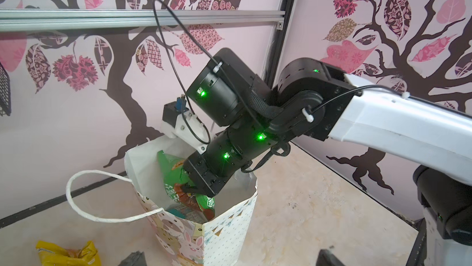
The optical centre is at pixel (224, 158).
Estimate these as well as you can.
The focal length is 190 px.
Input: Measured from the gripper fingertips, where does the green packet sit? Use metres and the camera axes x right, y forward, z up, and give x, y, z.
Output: [-0.103, 0.260, 0.017]
